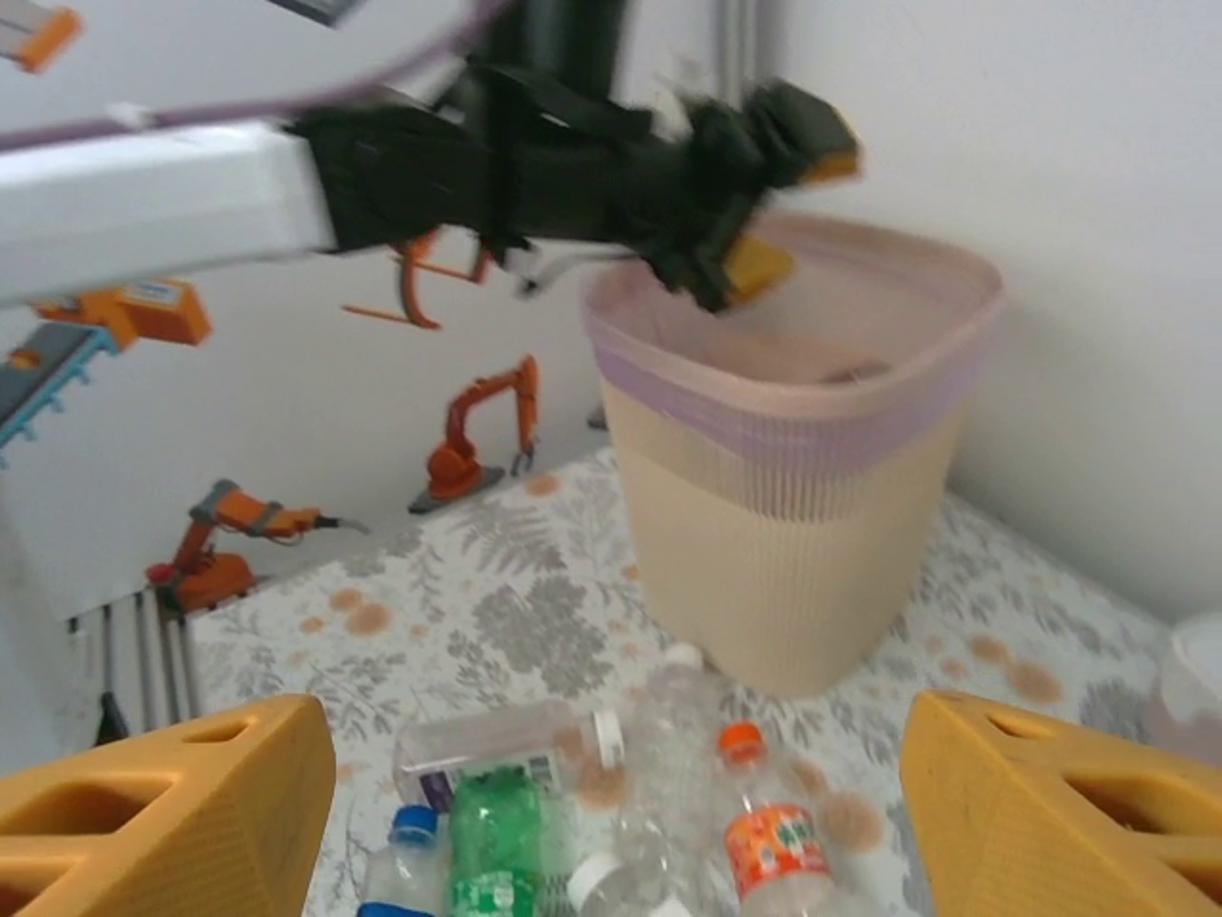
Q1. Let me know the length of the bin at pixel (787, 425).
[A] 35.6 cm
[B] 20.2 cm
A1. A

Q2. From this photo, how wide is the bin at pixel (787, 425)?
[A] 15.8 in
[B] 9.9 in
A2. B

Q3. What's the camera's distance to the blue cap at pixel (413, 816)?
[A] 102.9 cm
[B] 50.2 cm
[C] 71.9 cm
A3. B

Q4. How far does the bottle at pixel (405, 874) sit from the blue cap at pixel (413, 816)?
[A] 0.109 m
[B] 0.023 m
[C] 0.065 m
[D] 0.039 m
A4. D

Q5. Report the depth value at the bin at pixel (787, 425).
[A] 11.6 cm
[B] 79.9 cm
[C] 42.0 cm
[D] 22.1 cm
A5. C

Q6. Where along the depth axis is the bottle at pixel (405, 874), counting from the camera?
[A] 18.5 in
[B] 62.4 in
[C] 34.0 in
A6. A

